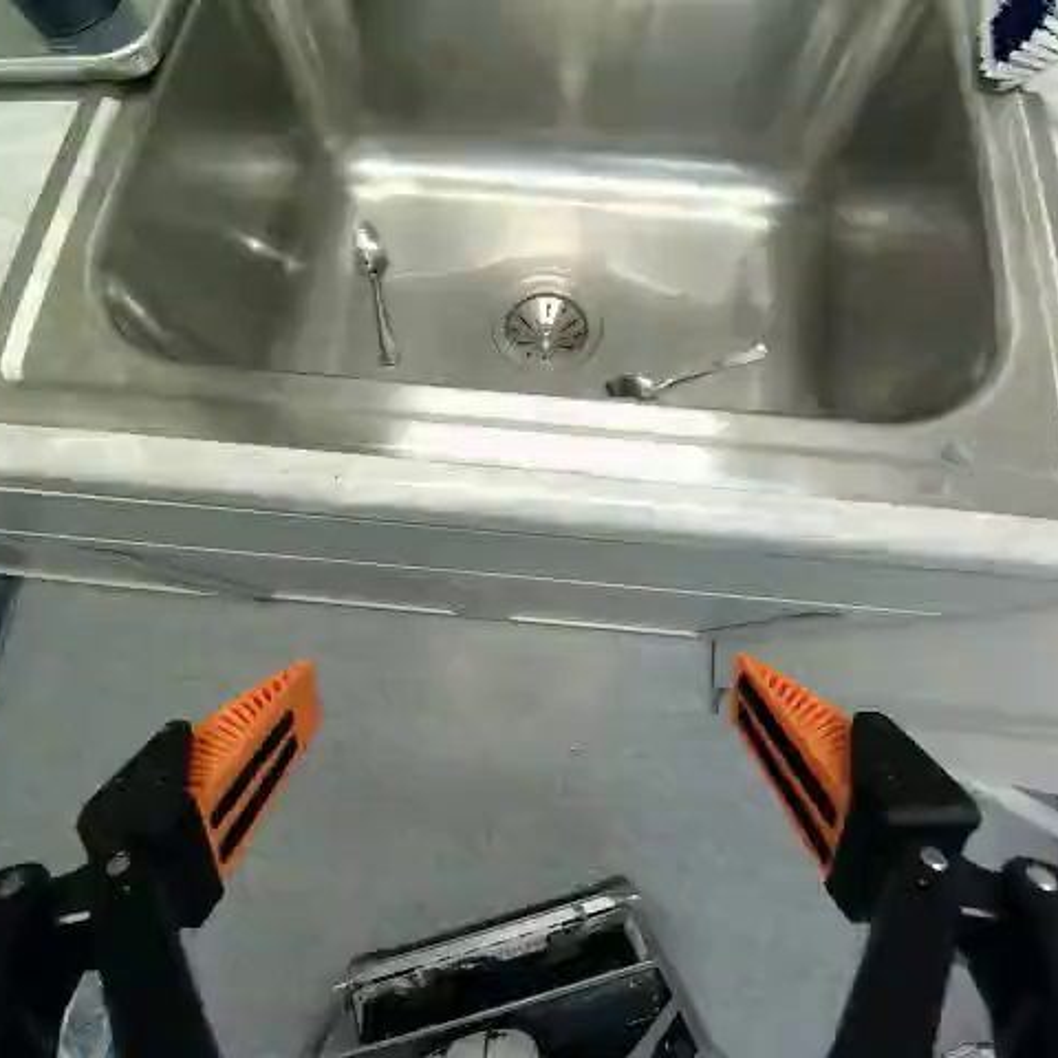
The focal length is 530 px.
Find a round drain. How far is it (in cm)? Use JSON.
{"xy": [547, 327], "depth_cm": 53.5}
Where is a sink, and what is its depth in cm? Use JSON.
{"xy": [523, 430], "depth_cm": 27.8}
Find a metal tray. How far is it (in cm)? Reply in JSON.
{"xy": [126, 62], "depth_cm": 33.4}
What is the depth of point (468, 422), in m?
0.280
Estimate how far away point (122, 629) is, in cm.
115.2
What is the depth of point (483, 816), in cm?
106.1
